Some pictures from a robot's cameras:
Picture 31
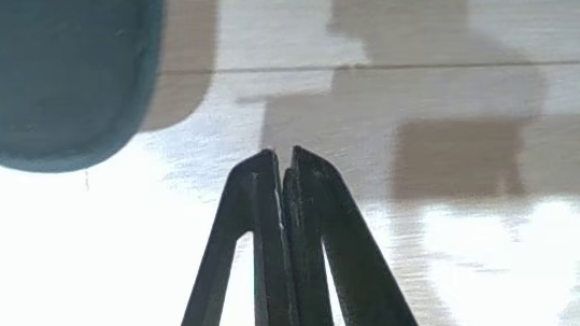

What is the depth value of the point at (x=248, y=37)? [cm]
38

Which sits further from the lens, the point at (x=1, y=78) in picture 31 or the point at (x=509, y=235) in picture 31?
point at (x=509, y=235) in picture 31

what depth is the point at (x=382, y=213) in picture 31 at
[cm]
39

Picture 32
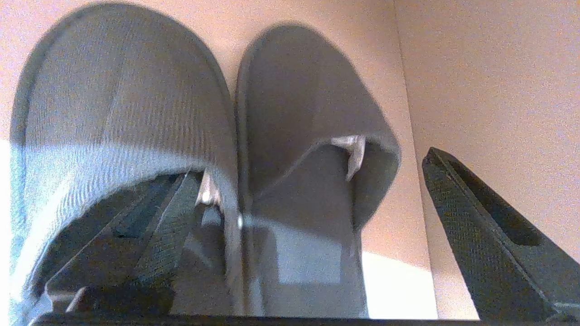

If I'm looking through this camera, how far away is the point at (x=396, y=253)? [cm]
26

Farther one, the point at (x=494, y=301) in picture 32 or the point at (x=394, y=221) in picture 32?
point at (x=394, y=221) in picture 32

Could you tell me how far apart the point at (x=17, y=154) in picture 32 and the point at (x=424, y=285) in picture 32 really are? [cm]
31

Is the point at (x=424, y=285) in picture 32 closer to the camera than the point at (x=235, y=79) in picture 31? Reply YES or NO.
YES

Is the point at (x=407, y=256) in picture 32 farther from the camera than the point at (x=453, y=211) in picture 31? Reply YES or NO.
NO

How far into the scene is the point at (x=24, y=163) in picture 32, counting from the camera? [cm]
15

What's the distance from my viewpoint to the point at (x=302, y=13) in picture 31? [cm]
38

